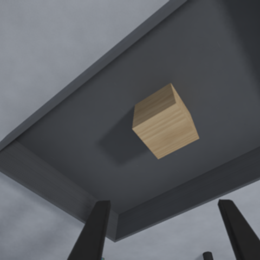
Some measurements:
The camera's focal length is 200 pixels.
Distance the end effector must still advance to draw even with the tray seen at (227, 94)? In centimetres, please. The tray seen at (227, 94) is 12 cm ahead.
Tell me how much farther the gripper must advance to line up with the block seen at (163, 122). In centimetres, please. That'd be 7 cm.
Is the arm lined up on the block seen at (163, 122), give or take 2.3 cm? Yep
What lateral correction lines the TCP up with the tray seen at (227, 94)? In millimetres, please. Just about 75 mm right.
